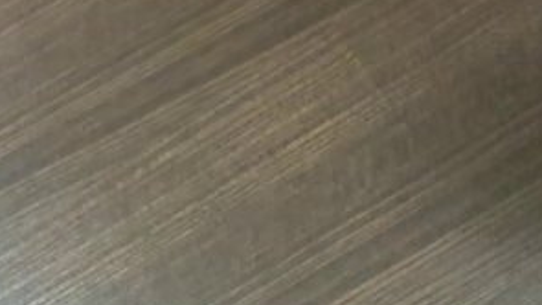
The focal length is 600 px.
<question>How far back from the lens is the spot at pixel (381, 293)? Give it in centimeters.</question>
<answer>27.2 cm</answer>
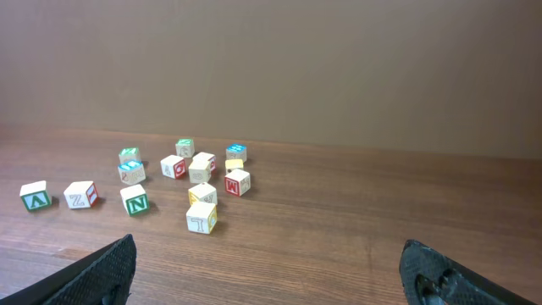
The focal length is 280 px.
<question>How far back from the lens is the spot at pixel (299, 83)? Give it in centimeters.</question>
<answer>58.8 cm</answer>
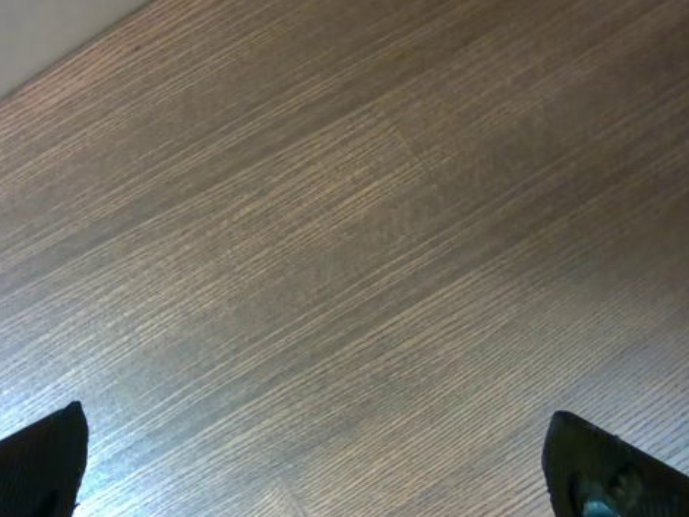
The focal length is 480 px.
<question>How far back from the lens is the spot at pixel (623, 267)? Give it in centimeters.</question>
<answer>28.5 cm</answer>
